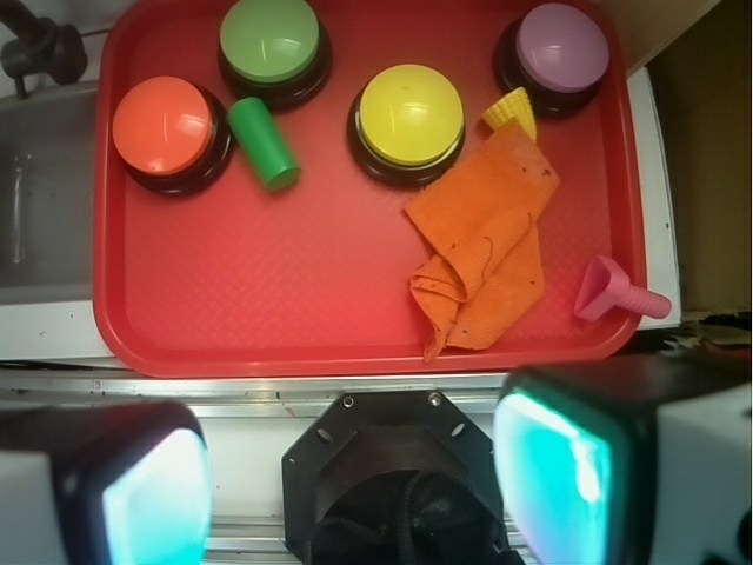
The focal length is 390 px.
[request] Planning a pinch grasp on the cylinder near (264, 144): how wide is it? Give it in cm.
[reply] Looks like 2.9 cm.
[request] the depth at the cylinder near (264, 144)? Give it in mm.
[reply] Estimated at 261 mm.
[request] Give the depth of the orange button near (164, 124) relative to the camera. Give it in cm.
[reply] That's 25.8 cm.
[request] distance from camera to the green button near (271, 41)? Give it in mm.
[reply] Depth: 260 mm.
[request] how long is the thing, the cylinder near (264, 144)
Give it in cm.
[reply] Looks like 6.6 cm.
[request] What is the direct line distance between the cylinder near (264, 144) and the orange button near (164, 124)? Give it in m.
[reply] Just about 0.071 m.
